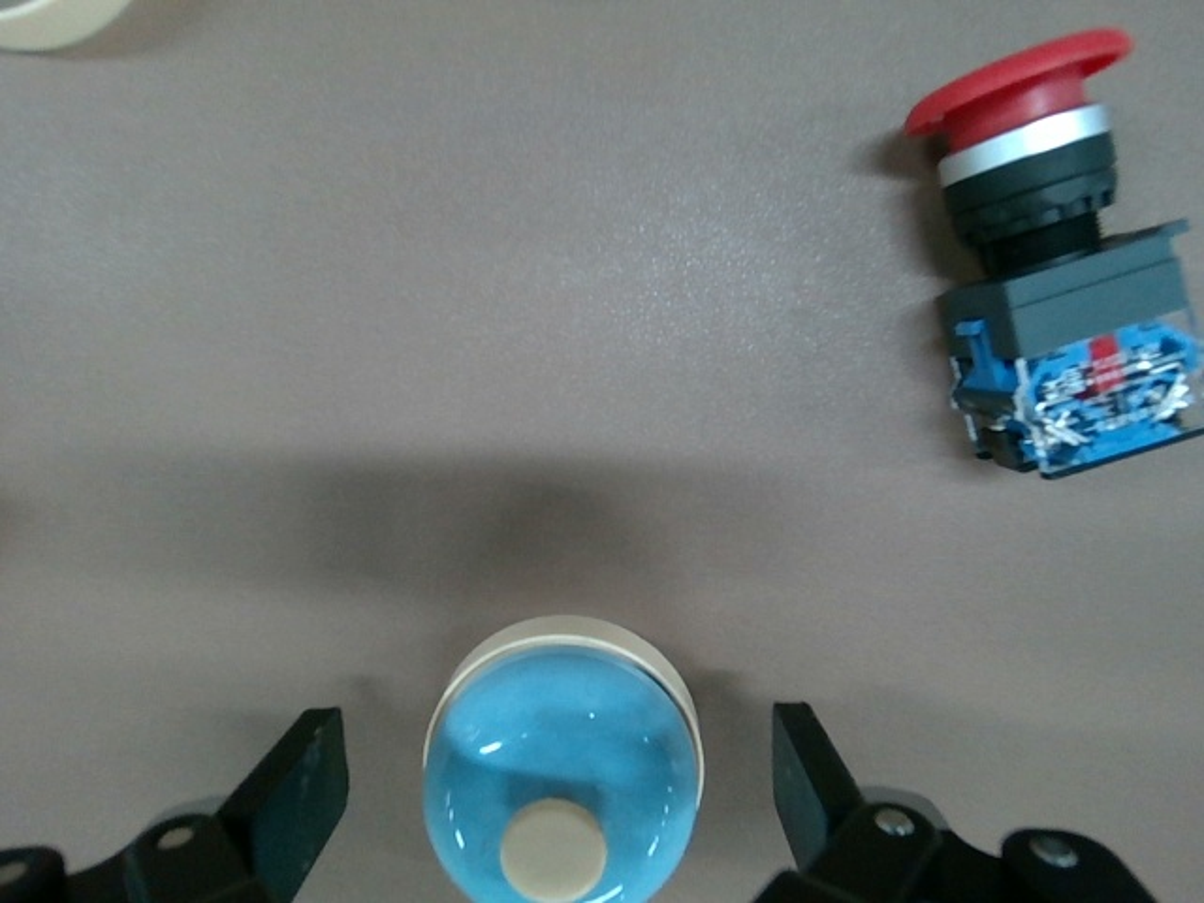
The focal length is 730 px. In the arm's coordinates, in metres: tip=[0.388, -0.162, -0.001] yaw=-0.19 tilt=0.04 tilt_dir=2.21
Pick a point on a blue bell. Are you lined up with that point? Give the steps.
Blue bell: pixel (563, 774)
Going straight down, the gripper lands at: (558, 719)
Error right in the image ≈ 0.004 m
Error up in the image ≈ 0.002 m
Image right, in the arm's axes = (cos(yaw), sin(yaw)) = (cos(-0.19), sin(-0.19)) = (0.982, -0.189)
Image up, in the arm's axes = (-sin(yaw), cos(yaw)) = (0.189, 0.982)
Move = error right × image right + error up × image up = 0.004 × (0.982, -0.189) + 0.002 × (0.189, 0.982) = (0.004, 0.001) m
New position = tip + move = (0.388, -0.162) + (0.004, 0.001) = (0.392, -0.161) m
Length of the move = √(0.004² + 0.001²) = 0.004 m
Lined up (within 0.02 m)? 0.004 < 0.02, so yes
